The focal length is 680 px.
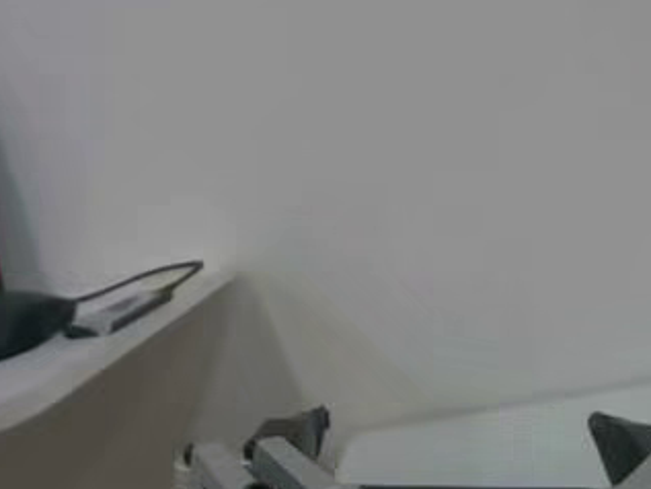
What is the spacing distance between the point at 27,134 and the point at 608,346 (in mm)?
599

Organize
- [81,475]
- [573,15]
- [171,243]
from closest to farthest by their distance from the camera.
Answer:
1. [573,15]
2. [171,243]
3. [81,475]

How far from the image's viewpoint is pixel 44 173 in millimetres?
715

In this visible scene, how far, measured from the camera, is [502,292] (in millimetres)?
630

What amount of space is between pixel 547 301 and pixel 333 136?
254mm

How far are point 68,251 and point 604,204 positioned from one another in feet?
1.741

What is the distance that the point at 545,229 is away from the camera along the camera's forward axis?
60.6cm

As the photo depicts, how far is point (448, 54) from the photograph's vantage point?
23.20 inches

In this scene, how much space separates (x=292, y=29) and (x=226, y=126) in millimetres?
109

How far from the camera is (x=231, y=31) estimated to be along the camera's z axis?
2.077ft

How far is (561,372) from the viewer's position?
2.082 ft

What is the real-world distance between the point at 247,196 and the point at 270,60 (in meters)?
0.128

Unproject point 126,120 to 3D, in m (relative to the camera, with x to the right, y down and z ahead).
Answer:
(-0.184, -0.117, 0.680)

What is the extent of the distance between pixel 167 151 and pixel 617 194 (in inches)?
16.71

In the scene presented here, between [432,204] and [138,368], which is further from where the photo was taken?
[138,368]

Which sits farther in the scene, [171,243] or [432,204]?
[171,243]

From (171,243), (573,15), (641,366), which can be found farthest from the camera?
(171,243)

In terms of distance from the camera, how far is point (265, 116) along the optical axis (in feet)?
2.115

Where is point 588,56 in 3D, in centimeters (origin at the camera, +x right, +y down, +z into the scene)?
(22.8, -16.4, 56.0)

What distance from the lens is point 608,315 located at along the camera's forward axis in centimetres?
61.0

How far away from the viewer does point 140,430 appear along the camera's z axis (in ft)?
2.509

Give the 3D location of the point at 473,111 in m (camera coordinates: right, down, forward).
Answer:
(0.133, -0.119, 0.596)
